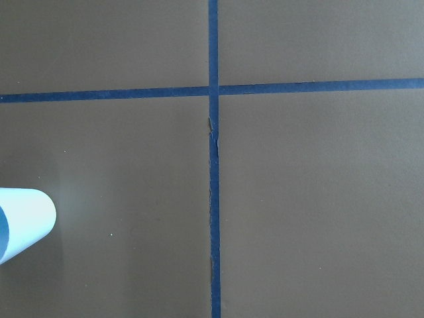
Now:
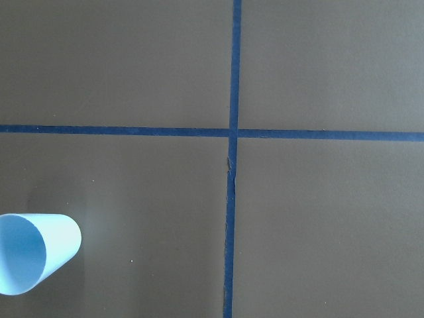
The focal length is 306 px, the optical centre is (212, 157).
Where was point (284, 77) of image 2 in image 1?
[267, 24]
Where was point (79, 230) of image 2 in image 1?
[53, 204]
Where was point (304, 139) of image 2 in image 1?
[292, 93]
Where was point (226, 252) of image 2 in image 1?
[211, 220]
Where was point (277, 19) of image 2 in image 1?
out of view
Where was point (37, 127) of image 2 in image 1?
[1, 96]
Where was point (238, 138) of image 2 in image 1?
[220, 96]
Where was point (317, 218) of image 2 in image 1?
[308, 179]
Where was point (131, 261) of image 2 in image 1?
[111, 235]
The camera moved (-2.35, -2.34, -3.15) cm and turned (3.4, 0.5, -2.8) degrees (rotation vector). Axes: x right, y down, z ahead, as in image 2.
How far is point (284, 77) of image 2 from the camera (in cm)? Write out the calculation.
Match in image 1: (267, 24)
Lens distortion: small
With the camera's turn undone = (267, 24) rotated by (-3.4, -0.5, 2.8) degrees = (269, 48)
Parallax in y = 48 − 77 = -29 px
Pixels from centre = 48 − 157 = -109 px
Depth = (focal length × move down − pixels from centre × move ahead) / parallax = (306 × (-2.34) − (-109) × (-3.15)) / (-29) = (-716.04 − 343.35) / (-29) = -1059.39 / (-29) = 36.5 cm
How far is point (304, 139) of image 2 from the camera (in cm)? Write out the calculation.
Match in image 1: (292, 93)
Lens distortion: small
With the camera's turn undone = (292, 93) rotated by (-3.4, -0.5, 2.8) degrees = (291, 116)
Parallax in y = 116 − 139 = -23 px
Pixels from centre = 116 − 157 = -41 px
Depth = (focal length × move down − pixels from centre × move ahead) / parallax = (306 × (-2.34) − (-41) × (-3.15)) / (-23) = (-716.04 − 129.15) / (-23) = -845.19 / (-23) = 36.7 cm
